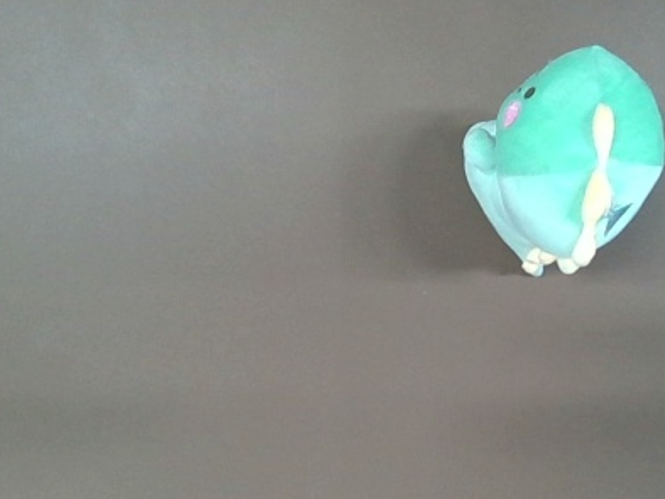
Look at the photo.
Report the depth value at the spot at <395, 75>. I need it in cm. 55.9 centimetres
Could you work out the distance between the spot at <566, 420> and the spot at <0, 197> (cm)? 54.3 centimetres
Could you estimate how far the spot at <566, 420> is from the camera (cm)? 57.2 centimetres
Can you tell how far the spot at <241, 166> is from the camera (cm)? 58.0 centimetres
